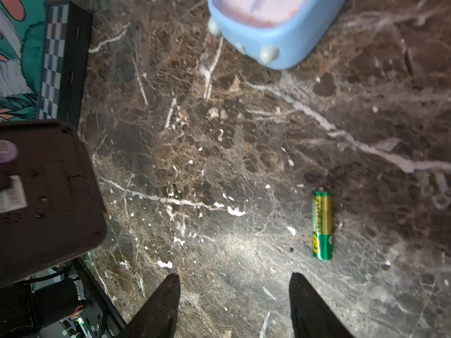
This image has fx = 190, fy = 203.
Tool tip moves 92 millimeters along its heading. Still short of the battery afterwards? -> no
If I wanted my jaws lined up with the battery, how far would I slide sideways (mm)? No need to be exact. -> right 65 millimeters
